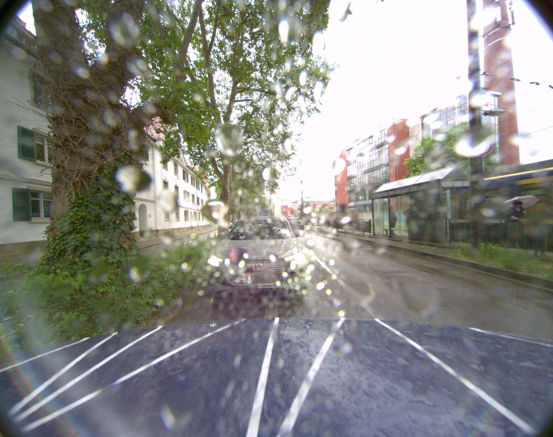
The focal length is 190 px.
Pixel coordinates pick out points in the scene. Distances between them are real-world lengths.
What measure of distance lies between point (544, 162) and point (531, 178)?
25.3 inches

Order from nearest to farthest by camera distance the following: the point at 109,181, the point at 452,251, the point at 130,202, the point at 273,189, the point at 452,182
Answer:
the point at 109,181 < the point at 130,202 < the point at 452,251 < the point at 452,182 < the point at 273,189

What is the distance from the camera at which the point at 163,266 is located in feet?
20.2

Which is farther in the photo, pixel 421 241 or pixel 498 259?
pixel 421 241

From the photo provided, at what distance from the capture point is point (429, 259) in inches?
266

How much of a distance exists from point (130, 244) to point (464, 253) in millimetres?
9621

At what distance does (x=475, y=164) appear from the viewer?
72.3ft

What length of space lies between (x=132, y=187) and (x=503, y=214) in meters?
11.3

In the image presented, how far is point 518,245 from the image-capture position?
5.52m

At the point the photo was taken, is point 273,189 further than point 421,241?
Yes

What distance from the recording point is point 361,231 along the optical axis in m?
13.2

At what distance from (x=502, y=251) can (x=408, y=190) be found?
402cm

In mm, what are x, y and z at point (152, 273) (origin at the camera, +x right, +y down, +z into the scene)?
(-2372, 994, 3668)

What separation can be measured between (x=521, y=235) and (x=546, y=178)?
10.7 feet

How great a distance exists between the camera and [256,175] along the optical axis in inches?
784

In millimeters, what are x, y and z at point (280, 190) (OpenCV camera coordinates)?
(368, -3415, 22236)

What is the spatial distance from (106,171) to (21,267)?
999cm

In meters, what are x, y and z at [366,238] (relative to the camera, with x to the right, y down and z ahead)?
(5.56, 1.11, 12.20)

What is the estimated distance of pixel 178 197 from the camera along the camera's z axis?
2572 cm

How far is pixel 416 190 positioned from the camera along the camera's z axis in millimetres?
8670

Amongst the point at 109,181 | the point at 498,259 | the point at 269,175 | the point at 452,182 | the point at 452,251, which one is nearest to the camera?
the point at 109,181

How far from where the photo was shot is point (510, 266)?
4615 mm
